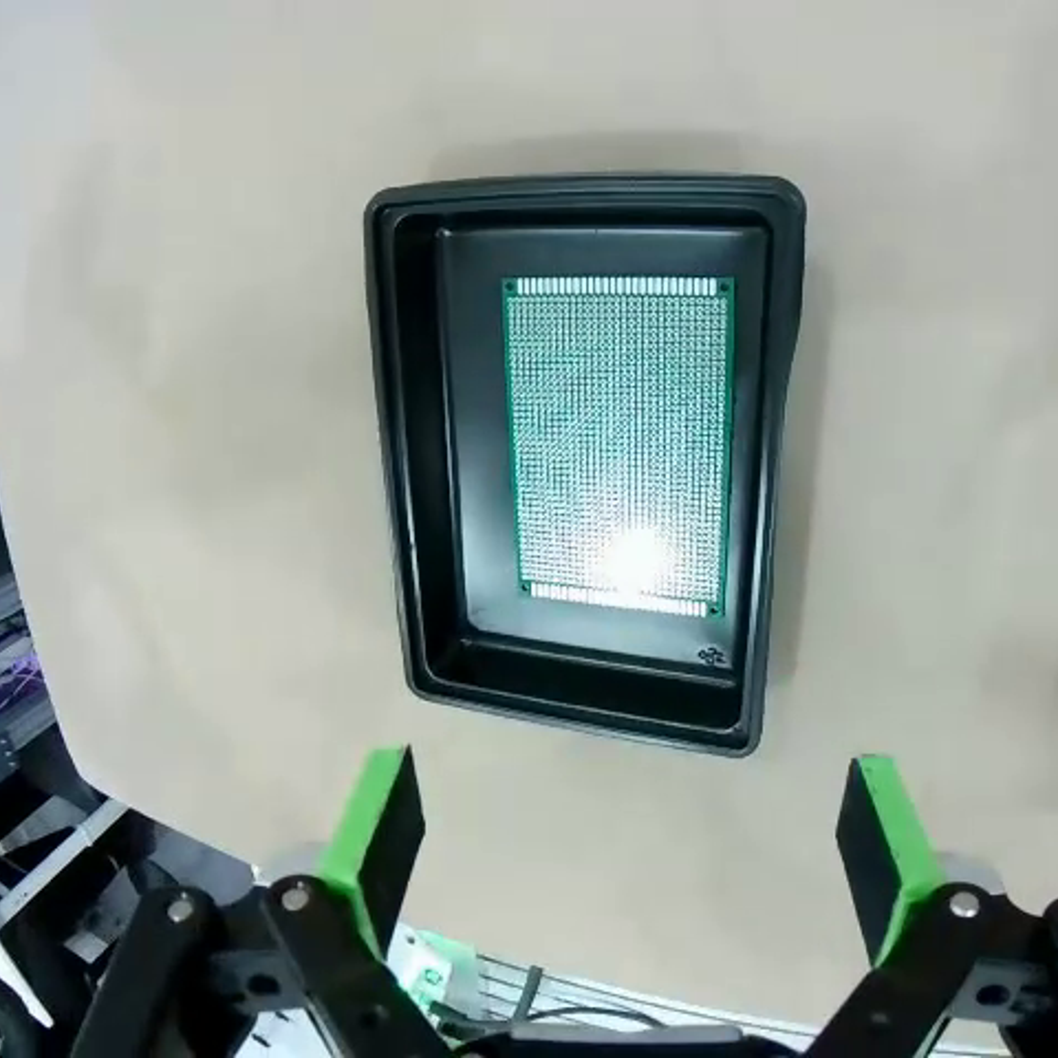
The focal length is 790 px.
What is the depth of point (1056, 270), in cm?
21.1
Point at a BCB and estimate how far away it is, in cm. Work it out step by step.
Position in the image: (620, 441)
Endpoints: (618, 276), (618, 607)
Size in the image = 607 - 276 = 331 px
True size ~ 12.0 cm
Distance = focal length * true size / size in the image = 790 * 12.0 / 331 = 28.6 cm
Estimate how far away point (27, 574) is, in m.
0.41
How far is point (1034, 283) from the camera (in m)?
0.21
